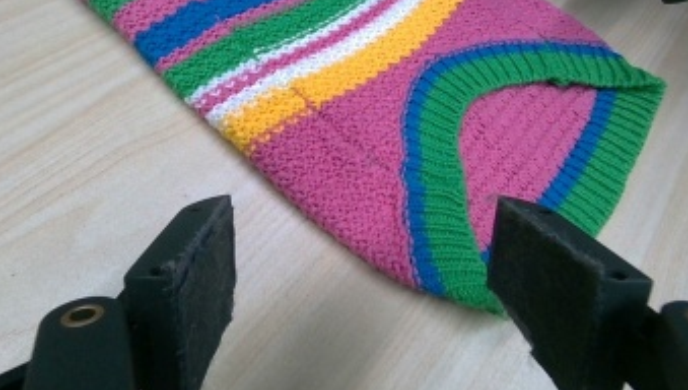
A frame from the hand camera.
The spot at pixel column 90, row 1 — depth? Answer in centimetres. 16.9 cm
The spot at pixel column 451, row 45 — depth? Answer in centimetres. 19.2 cm
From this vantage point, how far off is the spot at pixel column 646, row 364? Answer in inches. 2.7 in
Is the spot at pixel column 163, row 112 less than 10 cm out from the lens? no
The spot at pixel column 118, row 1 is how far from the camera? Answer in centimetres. 16.8 cm
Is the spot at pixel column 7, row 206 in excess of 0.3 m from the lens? no
